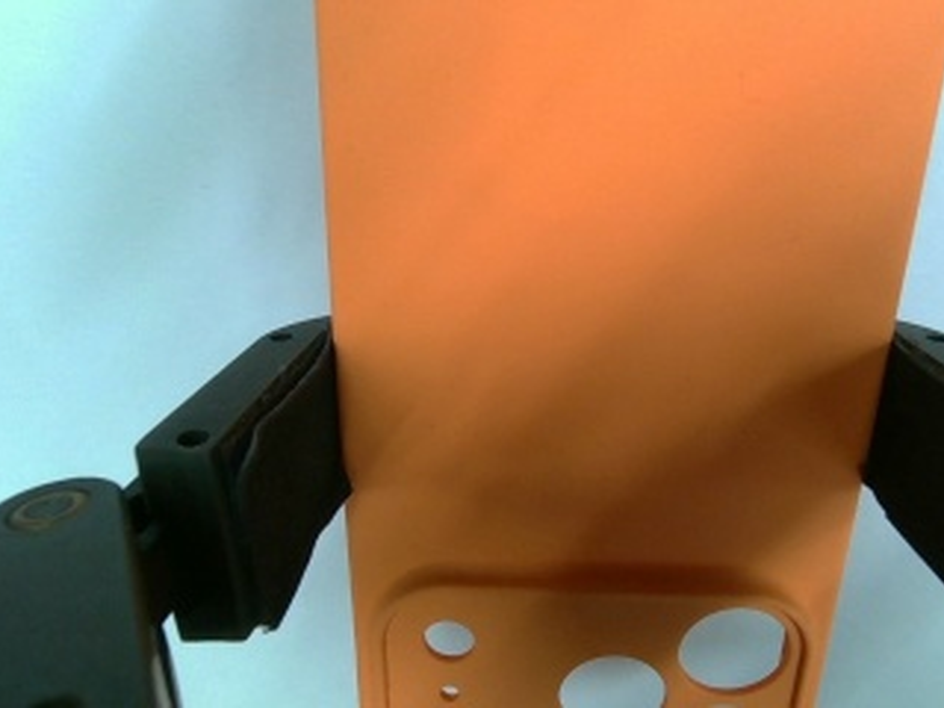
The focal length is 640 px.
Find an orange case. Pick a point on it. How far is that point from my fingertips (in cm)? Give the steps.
Where the fingertips would meet: at (617, 365), depth ≈ 11.2 cm
Orange case: at (626, 169), depth ≈ 7.3 cm
Forward = object depth - fingertip depth = 7.3 - 11.2 = -3.9 cm
Right of the fingertips ≈ -0.2 cm
Down from the fingertips ≈ -2.3 cm
Straight-line distance = sqrt(forward^2 + right^2 + down^2) = sqrt((-3.9)^2 + (-0.2)^2 + (-2.3)^2) = 4.5 cm
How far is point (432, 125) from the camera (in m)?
0.072
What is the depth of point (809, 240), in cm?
7.6
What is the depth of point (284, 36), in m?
0.104
